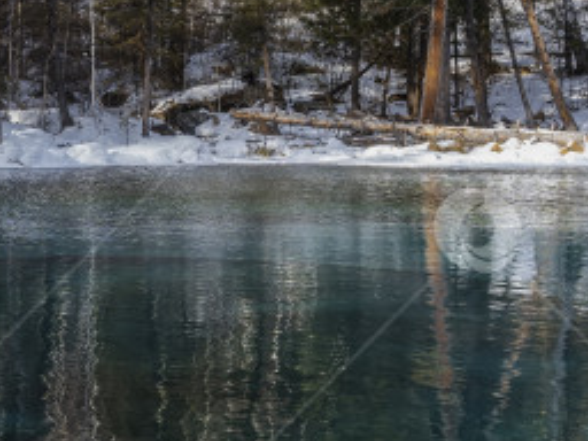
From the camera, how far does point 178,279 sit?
1165cm

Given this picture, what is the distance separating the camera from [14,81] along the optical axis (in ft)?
158

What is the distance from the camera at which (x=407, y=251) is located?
45.9 ft

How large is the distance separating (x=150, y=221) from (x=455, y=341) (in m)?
8.79

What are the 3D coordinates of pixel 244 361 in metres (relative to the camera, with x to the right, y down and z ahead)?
(-0.33, 0.92, 7.97)

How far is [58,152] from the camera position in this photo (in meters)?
33.1

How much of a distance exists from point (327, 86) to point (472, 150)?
2064cm

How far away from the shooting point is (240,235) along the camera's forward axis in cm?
1547

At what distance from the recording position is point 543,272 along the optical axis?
40.7 feet

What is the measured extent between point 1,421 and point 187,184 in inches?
732

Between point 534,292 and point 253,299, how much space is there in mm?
2479

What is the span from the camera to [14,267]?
12023 mm

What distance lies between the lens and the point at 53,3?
4406 cm

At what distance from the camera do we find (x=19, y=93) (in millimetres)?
50344

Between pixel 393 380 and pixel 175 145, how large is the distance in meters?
28.8

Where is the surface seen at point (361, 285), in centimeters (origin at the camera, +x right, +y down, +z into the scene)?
(59, 60, 1139)

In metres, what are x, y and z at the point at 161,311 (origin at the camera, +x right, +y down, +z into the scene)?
(-1.08, 0.74, 9.83)
